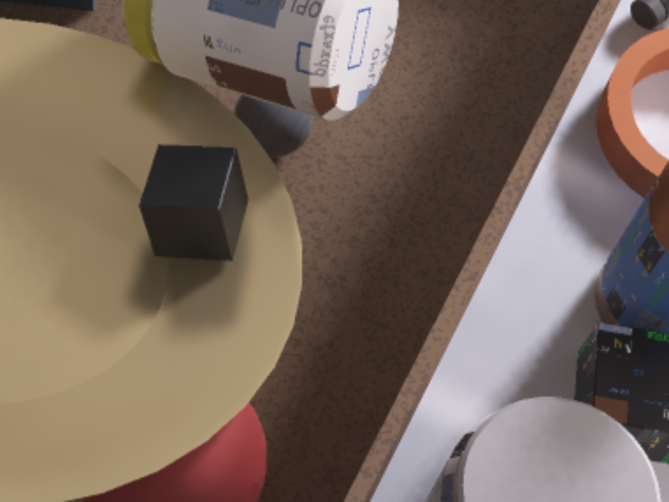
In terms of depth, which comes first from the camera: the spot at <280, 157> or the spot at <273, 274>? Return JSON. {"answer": "spot at <273, 274>"}
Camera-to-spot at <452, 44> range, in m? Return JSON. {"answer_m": 0.79}
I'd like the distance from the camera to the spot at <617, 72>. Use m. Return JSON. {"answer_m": 0.77}
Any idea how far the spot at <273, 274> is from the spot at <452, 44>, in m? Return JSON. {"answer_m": 0.22}
